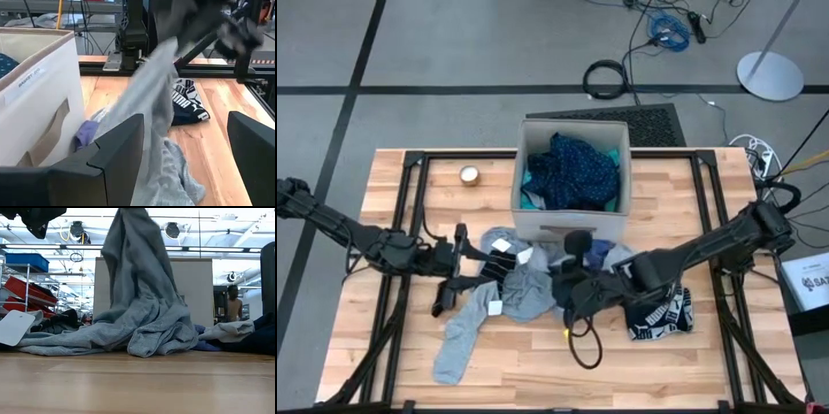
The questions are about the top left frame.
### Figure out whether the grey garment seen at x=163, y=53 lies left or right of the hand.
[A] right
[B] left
[B]

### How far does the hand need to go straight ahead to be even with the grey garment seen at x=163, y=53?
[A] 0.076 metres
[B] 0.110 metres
[B]

